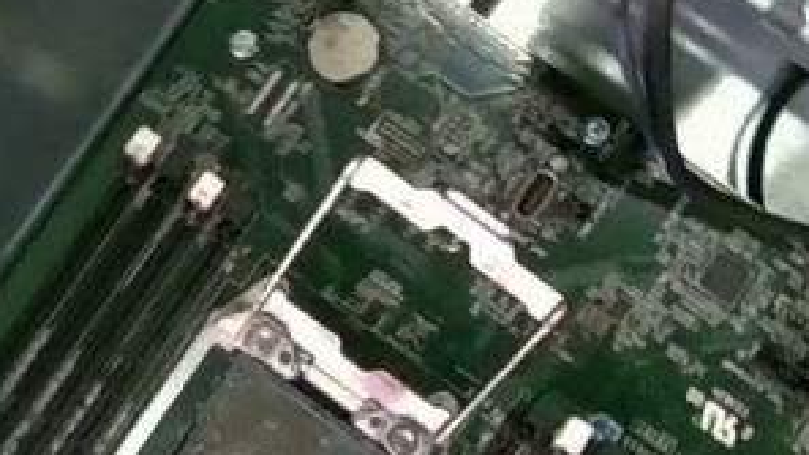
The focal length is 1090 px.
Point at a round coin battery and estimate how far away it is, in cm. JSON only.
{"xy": [350, 44], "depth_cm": 29.7}
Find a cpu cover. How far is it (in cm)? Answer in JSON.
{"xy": [429, 262], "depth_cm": 29.8}
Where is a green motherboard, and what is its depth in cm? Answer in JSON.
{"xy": [758, 450], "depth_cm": 29.3}
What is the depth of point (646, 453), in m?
0.293
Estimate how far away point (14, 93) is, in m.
0.224
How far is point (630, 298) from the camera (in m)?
0.297
